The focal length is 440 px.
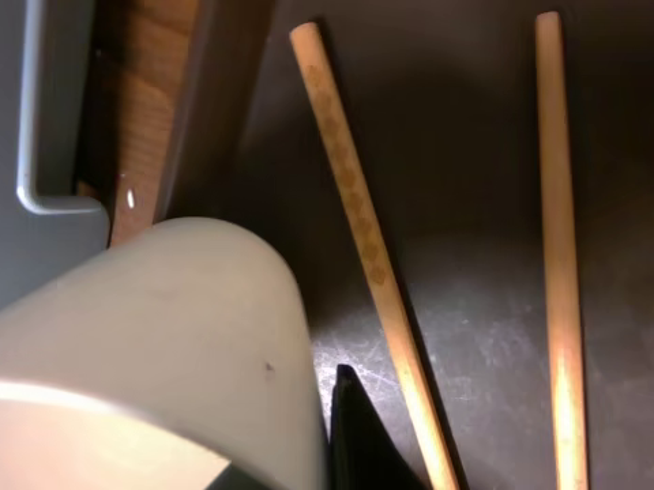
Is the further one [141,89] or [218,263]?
[141,89]

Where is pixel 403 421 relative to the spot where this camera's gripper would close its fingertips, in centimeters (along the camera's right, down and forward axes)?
(2.6, 2.0, 4.1)

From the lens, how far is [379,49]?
0.118 metres

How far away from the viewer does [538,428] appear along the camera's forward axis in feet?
0.408

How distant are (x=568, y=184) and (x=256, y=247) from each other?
81 mm

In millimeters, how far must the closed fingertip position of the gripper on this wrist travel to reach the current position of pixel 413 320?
46

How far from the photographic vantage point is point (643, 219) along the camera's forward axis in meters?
0.107

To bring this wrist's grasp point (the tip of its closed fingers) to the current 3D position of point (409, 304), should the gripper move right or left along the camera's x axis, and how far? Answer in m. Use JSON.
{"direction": "right", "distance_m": 0.027}

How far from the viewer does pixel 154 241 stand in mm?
99

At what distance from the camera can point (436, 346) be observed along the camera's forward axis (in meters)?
0.129

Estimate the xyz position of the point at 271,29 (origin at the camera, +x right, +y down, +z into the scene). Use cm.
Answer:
(-1.6, -6.2, 12.5)

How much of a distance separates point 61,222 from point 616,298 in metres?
0.159

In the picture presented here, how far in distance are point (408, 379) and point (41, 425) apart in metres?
0.094

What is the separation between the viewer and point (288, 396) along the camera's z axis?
7.6 cm

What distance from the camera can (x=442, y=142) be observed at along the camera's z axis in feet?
0.386

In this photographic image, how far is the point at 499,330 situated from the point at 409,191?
45 millimetres

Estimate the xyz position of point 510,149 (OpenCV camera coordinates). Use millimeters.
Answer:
(46, -24, 113)

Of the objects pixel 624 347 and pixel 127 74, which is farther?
pixel 127 74

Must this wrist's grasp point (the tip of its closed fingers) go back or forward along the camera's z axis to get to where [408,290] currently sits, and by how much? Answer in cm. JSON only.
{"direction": "forward", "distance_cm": 3.3}

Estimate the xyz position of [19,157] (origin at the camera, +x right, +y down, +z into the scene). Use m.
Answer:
(-0.083, -0.024, 0.116)

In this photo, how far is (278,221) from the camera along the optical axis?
0.136 m

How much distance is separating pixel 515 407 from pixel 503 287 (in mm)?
35

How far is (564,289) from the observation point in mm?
114

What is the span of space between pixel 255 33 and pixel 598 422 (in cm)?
14.3

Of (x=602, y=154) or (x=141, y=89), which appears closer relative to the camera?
(x=602, y=154)
